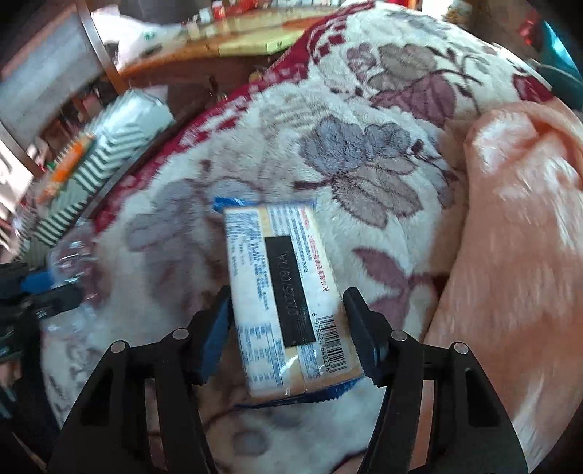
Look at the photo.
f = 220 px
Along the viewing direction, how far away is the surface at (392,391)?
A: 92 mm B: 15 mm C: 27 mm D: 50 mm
D

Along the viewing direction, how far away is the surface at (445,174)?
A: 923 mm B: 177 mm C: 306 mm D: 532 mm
B

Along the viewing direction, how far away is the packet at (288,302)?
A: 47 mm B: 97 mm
B

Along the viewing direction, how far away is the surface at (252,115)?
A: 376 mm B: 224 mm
B

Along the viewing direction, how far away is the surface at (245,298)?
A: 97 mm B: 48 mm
A

